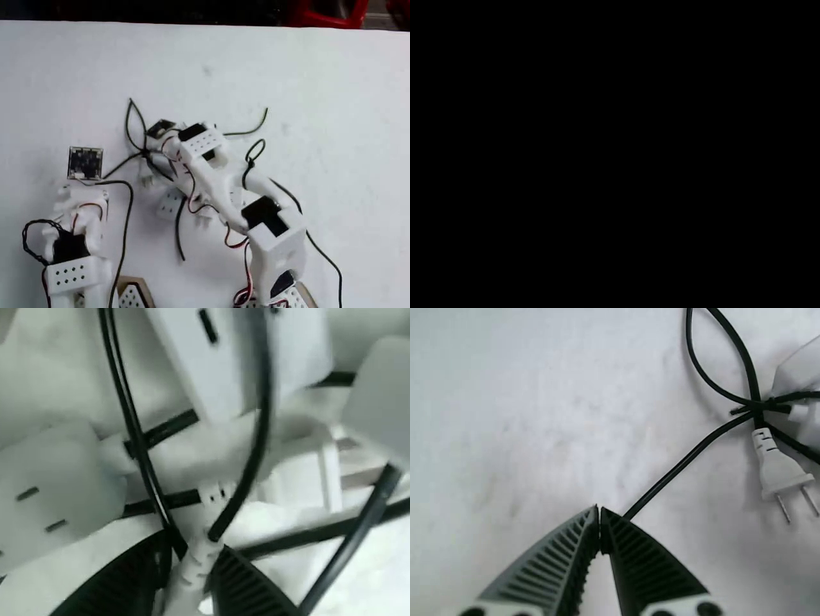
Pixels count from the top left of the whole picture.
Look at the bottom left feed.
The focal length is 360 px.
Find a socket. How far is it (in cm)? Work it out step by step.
Location: (25, 506)
Opposite edges: (1, 450), (54, 550)
Size in the image = sqrt((54 - 1)**2 + (550 - 450)**2) = 113 px
Real size ~ 3.2 cm
Depth = focal length * real size / size in the image = 360 * 3.2 / 113 = 10.2 cm
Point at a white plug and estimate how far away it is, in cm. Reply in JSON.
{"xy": [177, 614], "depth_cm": 11.3}
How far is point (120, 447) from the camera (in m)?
0.101
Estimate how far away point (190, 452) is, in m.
0.111
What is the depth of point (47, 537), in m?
0.106
